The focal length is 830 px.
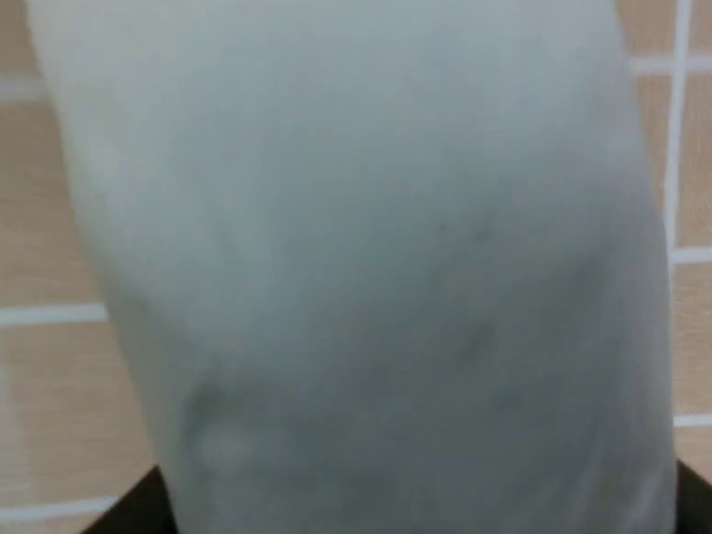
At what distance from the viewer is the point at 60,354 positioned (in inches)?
6.29

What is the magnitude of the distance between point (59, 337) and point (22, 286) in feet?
0.039

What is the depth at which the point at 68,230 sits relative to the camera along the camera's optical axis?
0.505 ft

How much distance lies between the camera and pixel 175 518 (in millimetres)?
94

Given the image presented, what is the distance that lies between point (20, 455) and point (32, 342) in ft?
0.077

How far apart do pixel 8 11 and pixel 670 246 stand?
141 mm

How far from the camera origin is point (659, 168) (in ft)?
0.590

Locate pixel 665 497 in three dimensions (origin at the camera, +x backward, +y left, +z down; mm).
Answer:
(-93, -35, 26)

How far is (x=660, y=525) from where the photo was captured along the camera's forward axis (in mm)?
91

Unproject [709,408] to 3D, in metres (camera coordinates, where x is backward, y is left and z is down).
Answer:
(-0.199, -0.086, 0.035)

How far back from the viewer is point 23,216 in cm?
15.2

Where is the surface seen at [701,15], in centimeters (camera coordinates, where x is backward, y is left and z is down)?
(-17.2, -7.2, -5.2)

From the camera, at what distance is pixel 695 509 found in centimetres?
9.0

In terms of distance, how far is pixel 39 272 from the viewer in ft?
0.508

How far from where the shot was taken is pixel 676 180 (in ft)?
0.594

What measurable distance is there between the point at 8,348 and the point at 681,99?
14.5 cm
